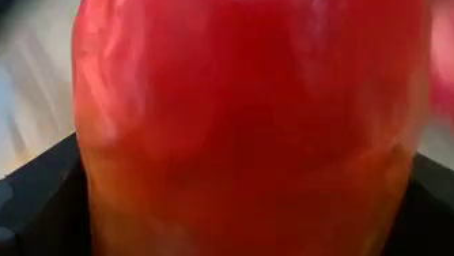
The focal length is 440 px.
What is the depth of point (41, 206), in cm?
6.7
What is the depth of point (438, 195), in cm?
6.9
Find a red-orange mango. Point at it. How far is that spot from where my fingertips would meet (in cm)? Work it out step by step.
Where the fingertips would meet: at (214, 143), depth ≈ 10.9 cm
Red-orange mango: at (256, 59), depth ≈ 6.7 cm
Ahead = object depth - fingertip depth = 6.7 - 10.9 = -4.2 cm
Right of the fingertips ≈ 0.2 cm
Down from the fingertips ≈ -2.0 cm
Straight-line distance = √(ahead² + right² + down²) = √((-4.2)² + 0.2² + (-2.0)²) = 4.7 cm
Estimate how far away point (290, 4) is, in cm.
6.6
